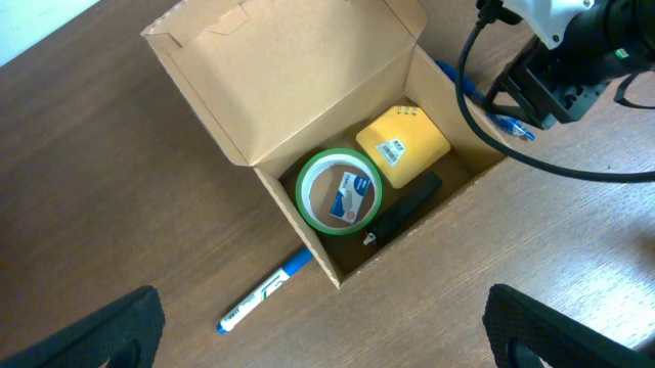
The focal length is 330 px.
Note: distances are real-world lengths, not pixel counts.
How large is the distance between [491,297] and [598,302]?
35.8 cm

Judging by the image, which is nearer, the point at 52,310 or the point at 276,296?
the point at 276,296

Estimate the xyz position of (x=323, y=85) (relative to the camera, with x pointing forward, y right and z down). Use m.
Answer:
(0.306, -0.004, -0.092)

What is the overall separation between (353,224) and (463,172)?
0.145 m

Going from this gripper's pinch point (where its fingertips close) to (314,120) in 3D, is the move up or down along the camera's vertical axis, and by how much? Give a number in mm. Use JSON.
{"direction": "up", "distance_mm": 93}

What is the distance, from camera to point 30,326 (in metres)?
0.412

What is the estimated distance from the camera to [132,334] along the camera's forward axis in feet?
0.265

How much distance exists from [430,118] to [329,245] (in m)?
0.187

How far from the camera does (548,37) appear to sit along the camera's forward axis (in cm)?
25.3

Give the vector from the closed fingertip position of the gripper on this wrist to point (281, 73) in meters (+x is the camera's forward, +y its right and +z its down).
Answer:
(0.212, -0.042, -0.137)

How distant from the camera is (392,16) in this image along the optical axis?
1.004ft

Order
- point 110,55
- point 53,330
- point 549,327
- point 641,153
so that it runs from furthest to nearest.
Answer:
point 110,55 → point 53,330 → point 641,153 → point 549,327

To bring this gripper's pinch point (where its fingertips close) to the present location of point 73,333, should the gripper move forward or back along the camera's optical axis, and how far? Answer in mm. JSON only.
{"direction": "back", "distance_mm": 29}

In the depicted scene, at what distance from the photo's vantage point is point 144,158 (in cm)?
42.9

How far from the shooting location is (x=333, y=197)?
381mm

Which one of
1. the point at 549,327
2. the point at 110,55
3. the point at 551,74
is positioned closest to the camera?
the point at 549,327

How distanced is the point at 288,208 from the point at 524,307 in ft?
0.813

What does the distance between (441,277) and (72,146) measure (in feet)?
1.649

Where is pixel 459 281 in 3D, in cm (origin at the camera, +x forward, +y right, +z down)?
(36.4, 14.4, 10.7)

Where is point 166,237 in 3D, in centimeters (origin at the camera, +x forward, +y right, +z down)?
(41.0, -20.1, 6.6)

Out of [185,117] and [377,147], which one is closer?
[377,147]

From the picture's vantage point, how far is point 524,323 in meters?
0.078

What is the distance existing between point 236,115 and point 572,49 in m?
0.276

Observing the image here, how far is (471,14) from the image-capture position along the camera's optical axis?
16.09 inches

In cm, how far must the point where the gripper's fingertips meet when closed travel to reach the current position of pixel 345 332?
30.5

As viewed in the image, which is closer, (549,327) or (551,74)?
(549,327)

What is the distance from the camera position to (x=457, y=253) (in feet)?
1.211
